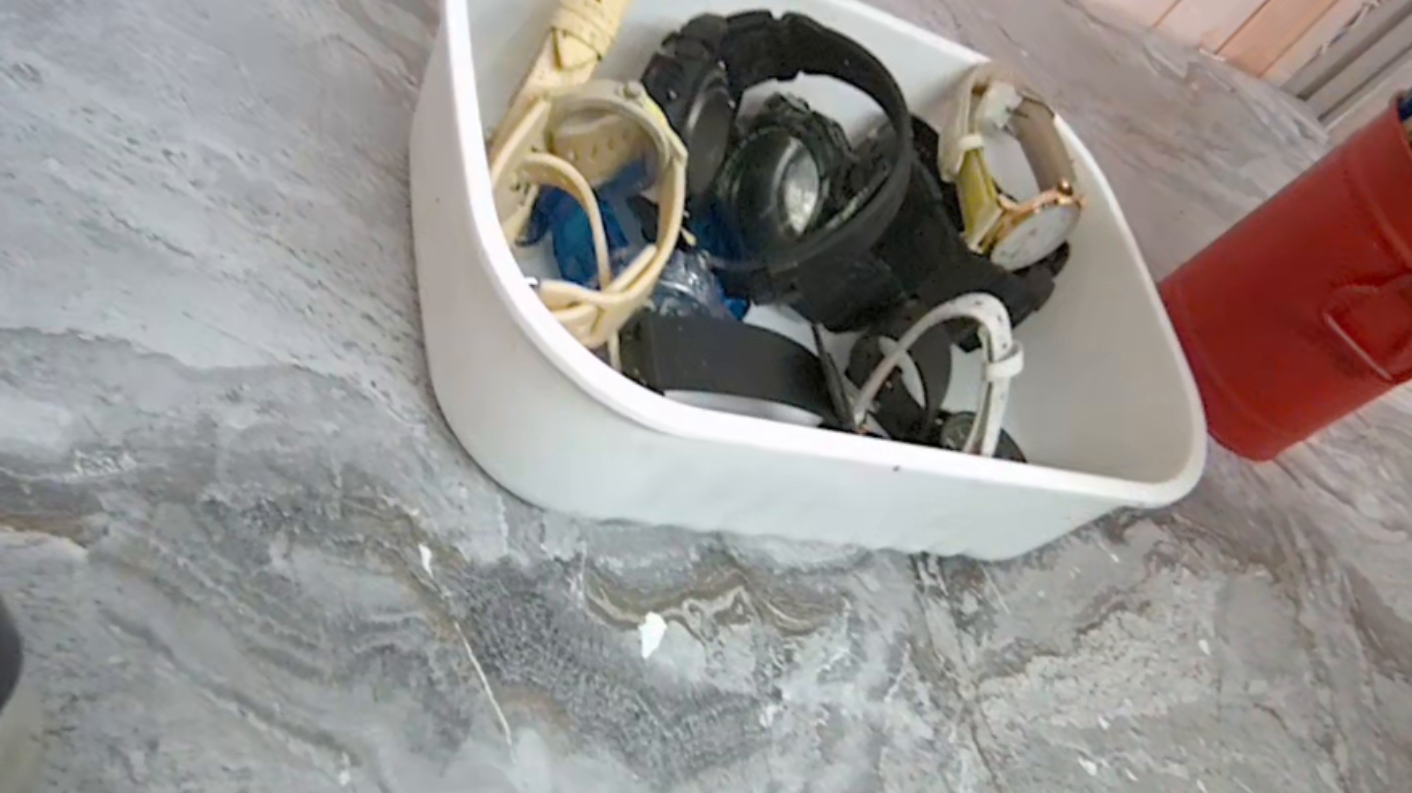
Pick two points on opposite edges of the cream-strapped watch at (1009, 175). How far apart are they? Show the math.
True size ≈ 6.4 cm
Endpoints: (971, 74), (1041, 259)
Apparent size = √((1041 − 971)² + (259 − 74)²) = 198 px
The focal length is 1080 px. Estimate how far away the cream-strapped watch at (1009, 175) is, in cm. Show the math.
Distance = focal length × true size / apparent size = 1080 × 6.4 / 198 = 34.9 cm
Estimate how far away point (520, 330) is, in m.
0.222
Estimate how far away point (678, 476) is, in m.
0.253
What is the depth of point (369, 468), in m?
0.262
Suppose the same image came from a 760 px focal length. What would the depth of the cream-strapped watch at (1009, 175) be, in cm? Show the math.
Distance = focal length × true size / apparent size = 760 × 6.4 / 198 = 24.6 cm
